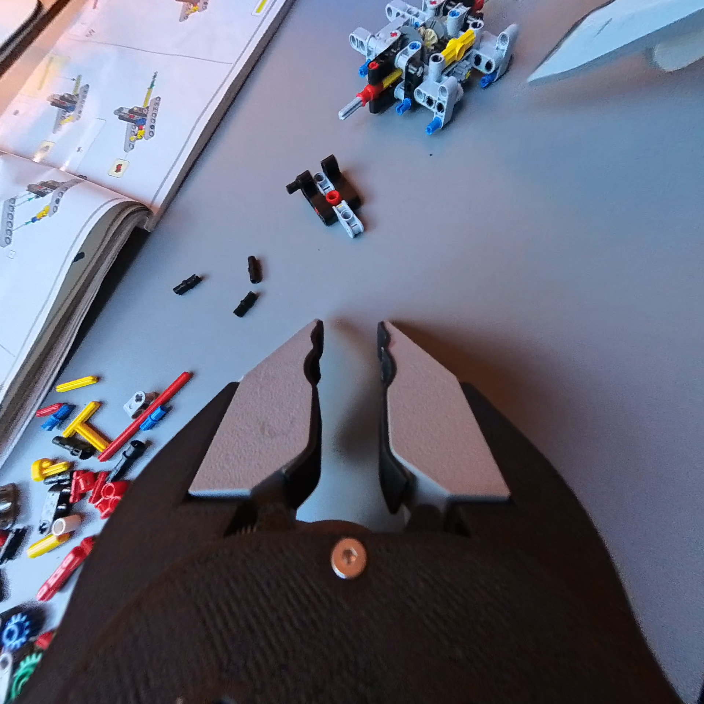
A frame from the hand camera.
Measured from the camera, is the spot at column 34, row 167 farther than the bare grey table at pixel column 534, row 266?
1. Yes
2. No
1
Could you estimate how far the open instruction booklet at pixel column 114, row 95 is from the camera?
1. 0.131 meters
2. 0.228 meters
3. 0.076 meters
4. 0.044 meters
2
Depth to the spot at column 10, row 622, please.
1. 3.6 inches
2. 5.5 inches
2
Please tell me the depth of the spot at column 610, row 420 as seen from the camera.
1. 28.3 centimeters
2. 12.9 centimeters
2
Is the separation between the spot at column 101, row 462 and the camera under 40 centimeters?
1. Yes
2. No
1
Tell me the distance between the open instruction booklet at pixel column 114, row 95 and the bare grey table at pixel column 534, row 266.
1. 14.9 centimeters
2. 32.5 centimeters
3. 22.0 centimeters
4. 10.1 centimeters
2
